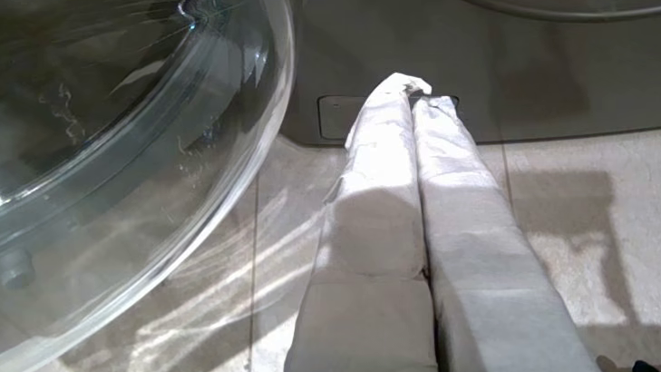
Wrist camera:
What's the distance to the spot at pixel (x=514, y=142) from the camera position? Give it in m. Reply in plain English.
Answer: The distance between the lens and the spot at pixel (x=514, y=142) is 0.819 m.
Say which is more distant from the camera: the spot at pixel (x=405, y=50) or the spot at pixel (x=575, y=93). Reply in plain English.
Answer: For the spot at pixel (x=405, y=50) versus the spot at pixel (x=575, y=93), the deeper object is the spot at pixel (x=575, y=93).
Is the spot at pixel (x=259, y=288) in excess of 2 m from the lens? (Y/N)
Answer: N
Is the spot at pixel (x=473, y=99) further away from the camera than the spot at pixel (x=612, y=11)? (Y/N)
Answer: Y
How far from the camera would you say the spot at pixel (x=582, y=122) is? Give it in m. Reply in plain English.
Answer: Seen from the camera, the spot at pixel (x=582, y=122) lies at a depth of 0.776 m.
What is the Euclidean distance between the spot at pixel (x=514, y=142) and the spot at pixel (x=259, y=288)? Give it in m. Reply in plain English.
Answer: The segment joining the spot at pixel (x=514, y=142) and the spot at pixel (x=259, y=288) has a length of 0.397 m.
